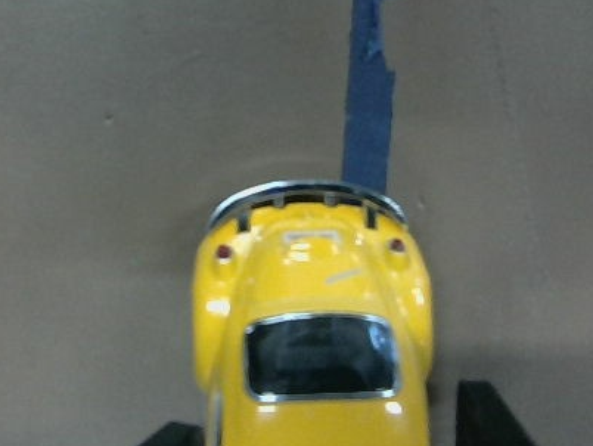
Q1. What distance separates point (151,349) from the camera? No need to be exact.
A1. 0.15 m

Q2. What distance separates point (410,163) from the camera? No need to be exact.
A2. 0.15 m

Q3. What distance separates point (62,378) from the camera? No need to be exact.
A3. 0.15 m

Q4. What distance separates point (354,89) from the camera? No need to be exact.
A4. 0.15 m

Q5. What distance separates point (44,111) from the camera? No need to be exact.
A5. 0.14 m

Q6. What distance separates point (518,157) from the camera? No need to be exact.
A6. 0.15 m

